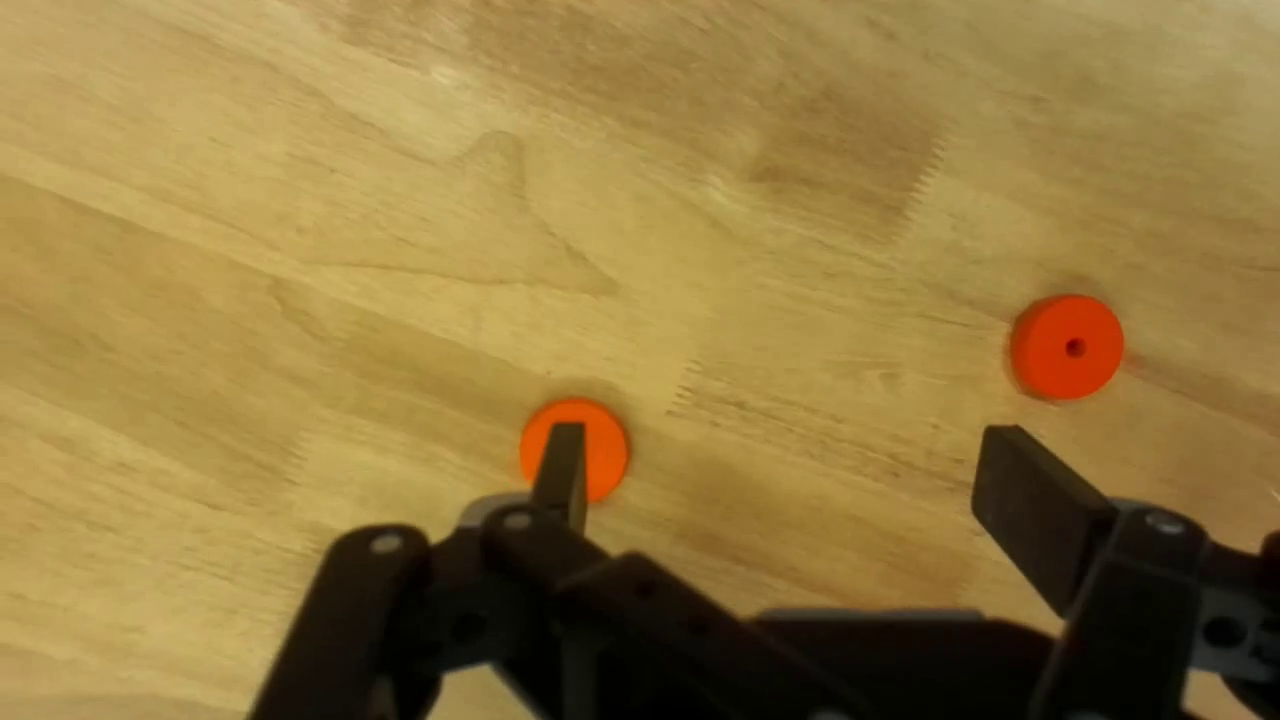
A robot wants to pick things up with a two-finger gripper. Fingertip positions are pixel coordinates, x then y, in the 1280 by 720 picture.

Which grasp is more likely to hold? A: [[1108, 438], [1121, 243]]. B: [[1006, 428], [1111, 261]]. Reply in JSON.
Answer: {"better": "B", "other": "slips"}

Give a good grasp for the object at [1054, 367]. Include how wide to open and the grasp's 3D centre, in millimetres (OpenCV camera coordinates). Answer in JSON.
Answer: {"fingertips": [[1036, 424], [1083, 265]], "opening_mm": 58, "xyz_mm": [149, -6, 263]}

